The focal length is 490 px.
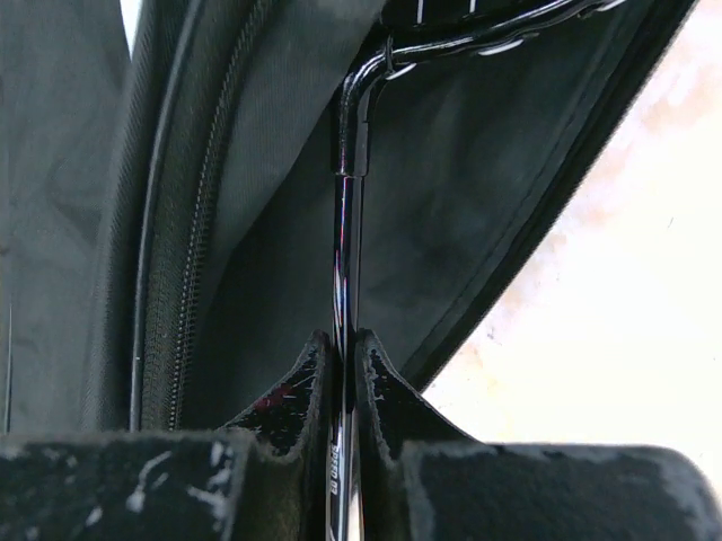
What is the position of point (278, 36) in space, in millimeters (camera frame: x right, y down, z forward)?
(-19, -53, 110)

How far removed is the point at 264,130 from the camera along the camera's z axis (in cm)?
11.7

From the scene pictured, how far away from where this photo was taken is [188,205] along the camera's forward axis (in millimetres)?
113

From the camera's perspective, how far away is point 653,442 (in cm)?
22.7

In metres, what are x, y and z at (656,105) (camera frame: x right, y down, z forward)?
(0.120, -0.067, 0.197)

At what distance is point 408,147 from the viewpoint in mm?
207

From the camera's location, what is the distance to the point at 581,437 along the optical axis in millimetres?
229

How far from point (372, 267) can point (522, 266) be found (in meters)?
0.065

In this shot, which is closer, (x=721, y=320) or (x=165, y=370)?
(x=165, y=370)

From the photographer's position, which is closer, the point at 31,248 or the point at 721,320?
the point at 721,320

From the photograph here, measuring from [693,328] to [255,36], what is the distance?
0.216 meters

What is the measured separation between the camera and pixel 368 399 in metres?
0.093

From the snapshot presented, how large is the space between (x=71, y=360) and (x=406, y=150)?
0.645ft

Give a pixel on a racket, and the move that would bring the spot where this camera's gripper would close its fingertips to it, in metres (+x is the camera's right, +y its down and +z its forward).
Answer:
(342, 224), offset (-0.001, -0.033, -0.023)

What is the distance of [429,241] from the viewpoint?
0.705ft

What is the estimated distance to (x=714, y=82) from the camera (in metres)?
0.194

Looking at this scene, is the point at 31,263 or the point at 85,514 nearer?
the point at 85,514

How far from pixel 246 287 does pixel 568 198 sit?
0.144 m

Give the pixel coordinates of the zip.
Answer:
(172,224)
